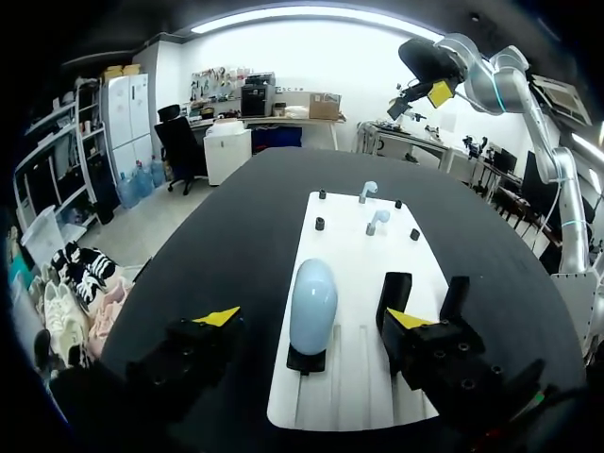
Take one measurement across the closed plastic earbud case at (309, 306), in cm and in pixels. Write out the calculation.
Real span ≈ 2.2 cm
Edge pixels: (291, 303), (335, 311)
Span in pixels = sqrt((335 - 291)^2 + (311 - 303)^2) = 45 px
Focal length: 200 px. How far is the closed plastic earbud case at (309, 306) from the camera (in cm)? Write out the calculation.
Distance from the camera = focal length * real span / span in pixels = 200 * 2.2 / 45 = 9.8 cm
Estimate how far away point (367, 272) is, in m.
0.182
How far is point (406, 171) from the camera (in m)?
0.507
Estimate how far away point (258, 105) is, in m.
2.054
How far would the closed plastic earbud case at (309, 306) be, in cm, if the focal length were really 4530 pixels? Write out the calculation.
Distance from the camera = focal length * real span / span in pixels = 4530 * 2.2 / 45 = 221.5 cm
